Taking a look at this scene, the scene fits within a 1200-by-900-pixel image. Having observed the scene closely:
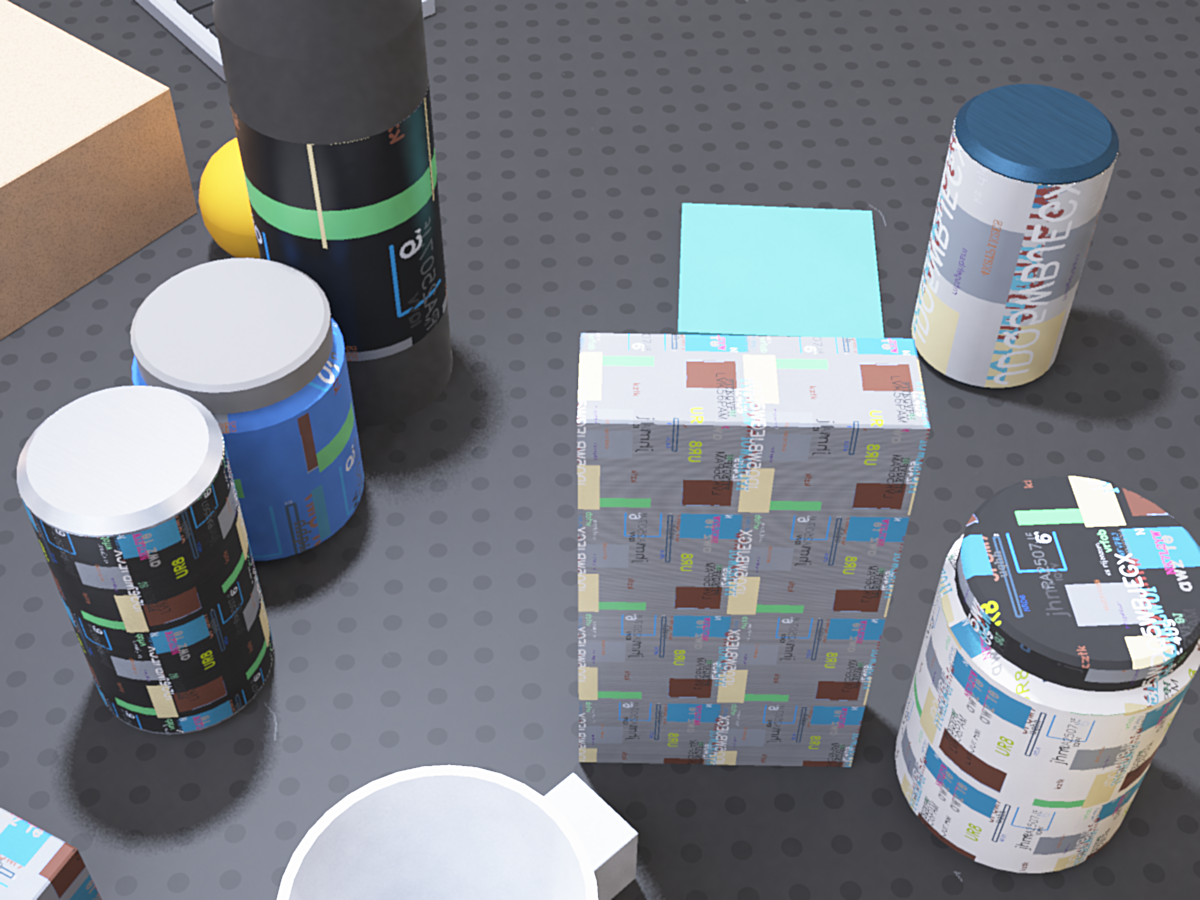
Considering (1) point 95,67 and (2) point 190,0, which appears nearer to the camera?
(1) point 95,67

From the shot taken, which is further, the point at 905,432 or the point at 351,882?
the point at 351,882

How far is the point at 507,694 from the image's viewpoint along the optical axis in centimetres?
59.0

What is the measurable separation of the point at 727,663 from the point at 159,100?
398 millimetres

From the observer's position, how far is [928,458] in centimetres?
67.4

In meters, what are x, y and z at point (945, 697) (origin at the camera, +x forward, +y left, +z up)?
(0.501, -0.111, -0.079)

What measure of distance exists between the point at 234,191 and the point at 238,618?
0.801ft

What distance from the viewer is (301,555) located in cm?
63.5

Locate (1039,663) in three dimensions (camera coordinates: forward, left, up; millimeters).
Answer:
(460, -129, -63)

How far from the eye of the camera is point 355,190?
23.30 inches

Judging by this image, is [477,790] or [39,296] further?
[39,296]

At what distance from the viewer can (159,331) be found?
57.8 centimetres

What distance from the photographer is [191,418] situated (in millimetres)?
518

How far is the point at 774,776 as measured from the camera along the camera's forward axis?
0.567 metres

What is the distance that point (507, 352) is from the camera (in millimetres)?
717

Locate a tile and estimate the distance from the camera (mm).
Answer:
(778, 272), 748 mm

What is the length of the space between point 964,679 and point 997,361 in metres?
0.236

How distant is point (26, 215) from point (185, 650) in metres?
0.260
